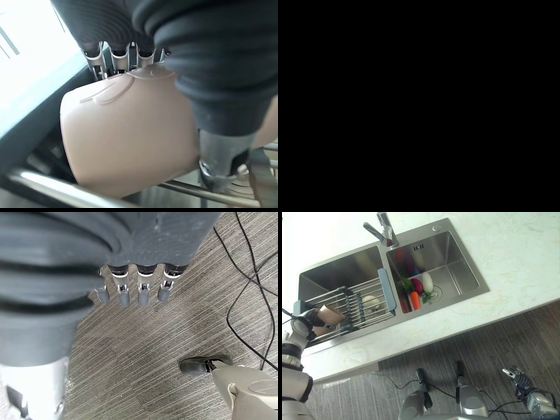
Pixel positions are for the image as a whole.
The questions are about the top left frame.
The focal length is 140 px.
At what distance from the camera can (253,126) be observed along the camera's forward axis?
0.064 m

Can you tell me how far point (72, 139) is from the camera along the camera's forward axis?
0.273ft

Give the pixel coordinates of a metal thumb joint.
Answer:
(221, 161)

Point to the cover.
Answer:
[130,130]

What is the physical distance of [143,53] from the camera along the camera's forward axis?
0.125 m

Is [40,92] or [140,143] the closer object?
[140,143]

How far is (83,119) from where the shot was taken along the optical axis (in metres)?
0.087

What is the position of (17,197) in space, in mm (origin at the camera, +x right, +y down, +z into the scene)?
(-93, 64, 99)

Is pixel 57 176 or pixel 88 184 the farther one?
pixel 57 176

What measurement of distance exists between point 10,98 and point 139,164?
0.462 ft

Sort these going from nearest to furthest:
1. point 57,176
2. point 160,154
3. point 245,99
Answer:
1. point 245,99
2. point 160,154
3. point 57,176

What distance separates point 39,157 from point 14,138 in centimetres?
2.4

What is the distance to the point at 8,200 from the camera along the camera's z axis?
0.100m

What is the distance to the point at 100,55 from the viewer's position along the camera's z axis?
117 mm

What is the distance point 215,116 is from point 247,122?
1.4 centimetres

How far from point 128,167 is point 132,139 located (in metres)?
0.016

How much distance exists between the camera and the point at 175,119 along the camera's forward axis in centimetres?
8.4

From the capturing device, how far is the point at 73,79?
0.127 metres

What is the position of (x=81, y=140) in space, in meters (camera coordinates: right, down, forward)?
(-0.037, 0.018, 0.083)
